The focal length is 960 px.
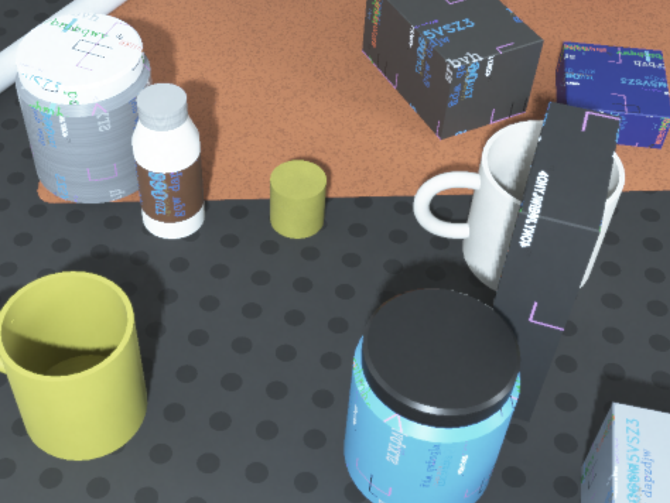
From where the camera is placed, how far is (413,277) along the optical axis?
24.32 inches

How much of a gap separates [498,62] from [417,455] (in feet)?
1.067

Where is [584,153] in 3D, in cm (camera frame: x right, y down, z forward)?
(11.8, -4.7, 46.7)

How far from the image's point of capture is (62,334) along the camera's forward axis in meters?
0.538

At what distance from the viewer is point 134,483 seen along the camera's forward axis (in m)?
0.510

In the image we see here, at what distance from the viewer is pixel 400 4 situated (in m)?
0.704

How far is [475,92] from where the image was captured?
2.251 feet

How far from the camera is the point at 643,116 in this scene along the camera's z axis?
2.263 ft

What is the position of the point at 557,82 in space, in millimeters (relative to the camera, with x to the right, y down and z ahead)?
(168, -129, 747)

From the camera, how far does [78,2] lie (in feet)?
2.500

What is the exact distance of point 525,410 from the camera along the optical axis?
0.543m

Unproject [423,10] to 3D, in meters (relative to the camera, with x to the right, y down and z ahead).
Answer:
(0.063, -0.174, 0.700)

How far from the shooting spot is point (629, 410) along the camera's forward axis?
0.482 m
